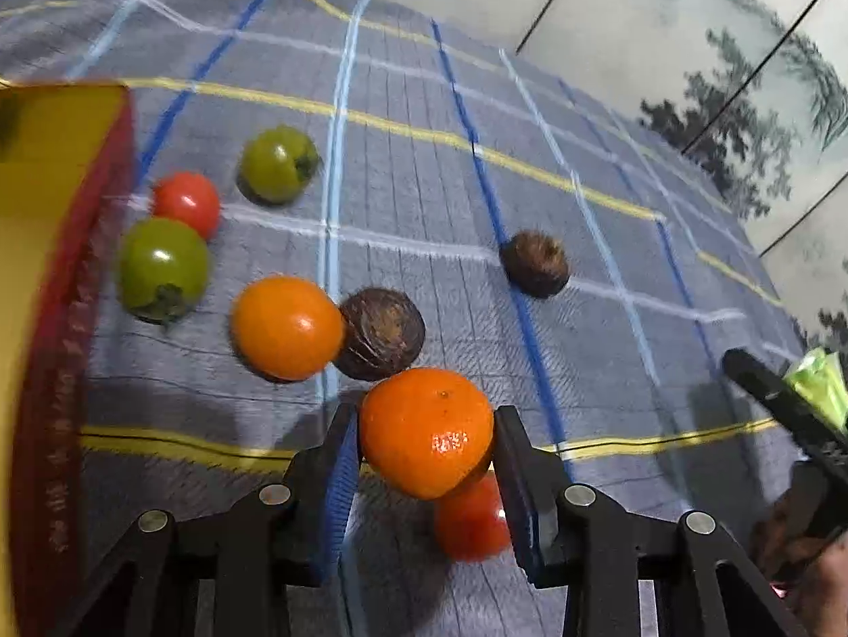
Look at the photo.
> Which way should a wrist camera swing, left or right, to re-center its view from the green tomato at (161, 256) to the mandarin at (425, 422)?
Right
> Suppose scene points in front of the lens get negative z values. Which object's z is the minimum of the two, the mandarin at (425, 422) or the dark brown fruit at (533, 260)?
The dark brown fruit
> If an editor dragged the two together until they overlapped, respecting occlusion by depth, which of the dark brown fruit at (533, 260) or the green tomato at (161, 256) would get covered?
The dark brown fruit
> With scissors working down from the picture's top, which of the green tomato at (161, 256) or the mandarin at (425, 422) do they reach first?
The green tomato
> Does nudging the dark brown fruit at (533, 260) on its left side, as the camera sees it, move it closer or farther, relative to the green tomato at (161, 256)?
Farther
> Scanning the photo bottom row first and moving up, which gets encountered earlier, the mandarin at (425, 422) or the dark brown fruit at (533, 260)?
The mandarin
